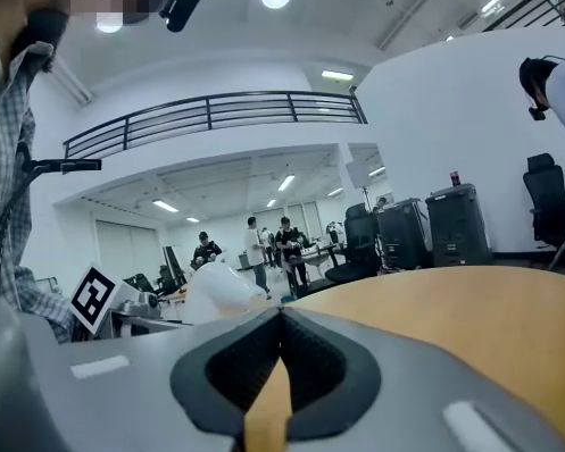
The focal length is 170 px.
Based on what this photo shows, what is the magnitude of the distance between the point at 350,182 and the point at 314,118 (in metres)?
1.52

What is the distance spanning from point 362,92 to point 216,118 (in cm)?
301.0

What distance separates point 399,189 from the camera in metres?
2.68

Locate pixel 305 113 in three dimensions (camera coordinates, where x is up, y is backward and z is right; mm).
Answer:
(2239, -3023, 447)

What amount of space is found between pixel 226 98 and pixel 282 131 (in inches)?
50.44

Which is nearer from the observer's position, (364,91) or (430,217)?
(430,217)

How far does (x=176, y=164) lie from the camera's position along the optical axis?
2.25 m

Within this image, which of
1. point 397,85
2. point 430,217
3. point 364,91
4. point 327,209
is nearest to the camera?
point 430,217

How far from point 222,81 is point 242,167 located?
179.9 centimetres

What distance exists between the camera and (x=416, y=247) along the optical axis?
1.93 metres

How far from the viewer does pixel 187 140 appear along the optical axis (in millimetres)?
2271

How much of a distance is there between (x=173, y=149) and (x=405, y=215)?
11.311 ft

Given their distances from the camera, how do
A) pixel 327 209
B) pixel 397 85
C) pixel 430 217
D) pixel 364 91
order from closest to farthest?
pixel 430 217
pixel 397 85
pixel 364 91
pixel 327 209

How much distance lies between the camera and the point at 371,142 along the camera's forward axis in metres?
3.05

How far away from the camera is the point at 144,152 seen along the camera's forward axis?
210.1cm

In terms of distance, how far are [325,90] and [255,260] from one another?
476.4cm

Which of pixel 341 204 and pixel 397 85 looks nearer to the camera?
pixel 397 85

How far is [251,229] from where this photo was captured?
3861 mm

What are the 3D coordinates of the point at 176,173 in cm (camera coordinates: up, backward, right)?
(97.5, -279.1, -193.8)

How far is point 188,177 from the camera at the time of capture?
3.08 m

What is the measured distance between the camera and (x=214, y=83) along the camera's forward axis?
2.61m

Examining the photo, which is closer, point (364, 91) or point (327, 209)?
point (364, 91)

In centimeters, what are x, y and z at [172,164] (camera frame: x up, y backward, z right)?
(92.0, -220.6, -162.8)
